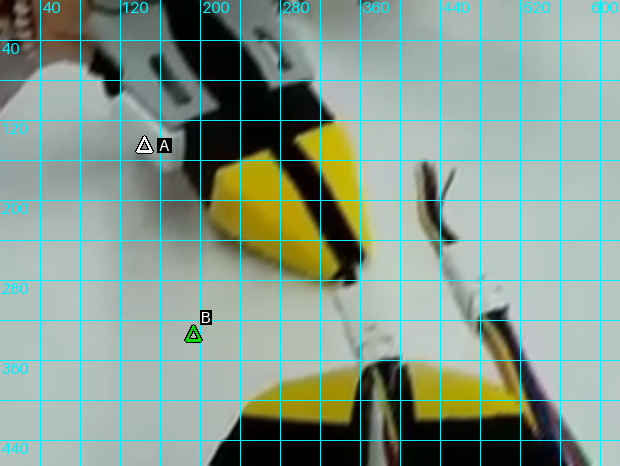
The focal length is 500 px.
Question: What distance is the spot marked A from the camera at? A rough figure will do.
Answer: 17 centimetres

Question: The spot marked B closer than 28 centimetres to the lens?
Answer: Yep

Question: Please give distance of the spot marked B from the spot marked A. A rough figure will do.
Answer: 7 centimetres

